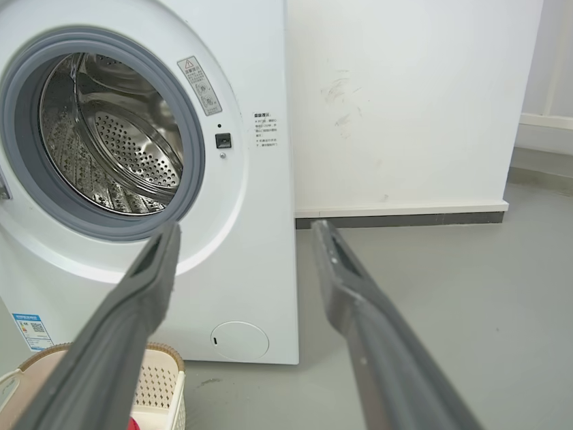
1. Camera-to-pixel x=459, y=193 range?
115.7 centimetres
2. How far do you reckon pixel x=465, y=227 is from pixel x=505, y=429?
69.8 centimetres
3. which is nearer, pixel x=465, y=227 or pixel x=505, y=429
Pixel x=505, y=429
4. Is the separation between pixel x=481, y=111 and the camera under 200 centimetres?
Yes
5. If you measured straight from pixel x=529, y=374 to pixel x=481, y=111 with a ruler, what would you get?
70.4 centimetres
